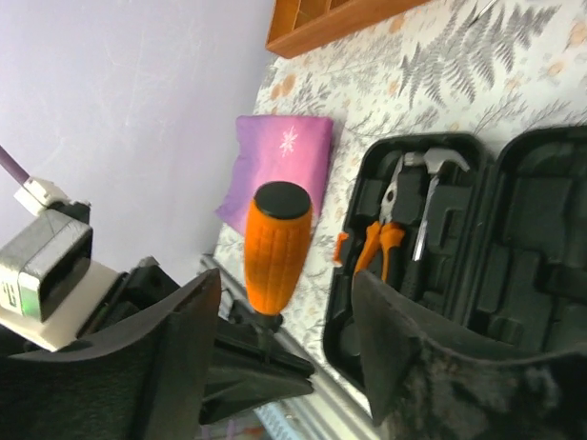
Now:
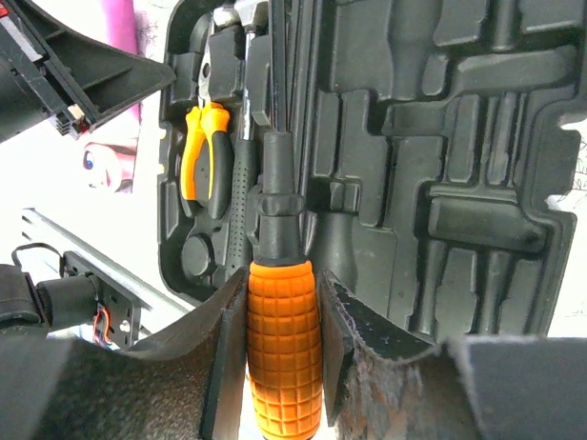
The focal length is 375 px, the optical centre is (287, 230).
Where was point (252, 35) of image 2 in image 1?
[436, 182]
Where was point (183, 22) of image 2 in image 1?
[376, 156]
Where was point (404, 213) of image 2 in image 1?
hidden
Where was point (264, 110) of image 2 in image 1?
[439, 244]
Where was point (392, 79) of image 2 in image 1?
[562, 248]
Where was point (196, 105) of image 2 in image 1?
[377, 220]
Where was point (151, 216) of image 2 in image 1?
[316, 292]
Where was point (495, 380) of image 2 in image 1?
on the gripper
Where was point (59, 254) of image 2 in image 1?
[230, 301]
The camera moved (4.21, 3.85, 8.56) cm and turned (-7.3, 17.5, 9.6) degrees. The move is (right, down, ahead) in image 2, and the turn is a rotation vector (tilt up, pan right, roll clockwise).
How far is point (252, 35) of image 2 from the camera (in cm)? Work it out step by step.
Same point in image 1: (436, 182)
Lens distortion: small
Corrected for the turn = (436, 182) rotated by (7.3, -17.5, -9.6) degrees = (304, 123)
Shift in y = 123 − 35 = 88 px
Pixels from centre = 123 − 230 = -107 px
Depth = (focal length × move down − pixels from centre × move ahead) ÷ shift = (375 × 3.85 − (-107) × 8.56) ÷ 88 = (1443.75 − (-915.92)) ÷ 88 = 2359.67 ÷ 88 = 26.8 cm
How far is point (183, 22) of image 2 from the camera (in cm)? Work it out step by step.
Same point in image 1: (376, 156)
Lens distortion: small
Corrected for the turn = (376, 156) rotated by (7.3, -17.5, -9.6) degrees = (243, 102)
Shift in y = 102 − 22 = 80 px
Pixels from centre = 102 − 230 = -128 px
Depth = (focal length × move down − pixels from centre × move ahead) ÷ shift = (375 × 3.85 − (-128) × 8.56) ÷ 80 = (1443.75 − (-1095.68)) ÷ 80 = 2539.43 ÷ 80 = 31.7 cm
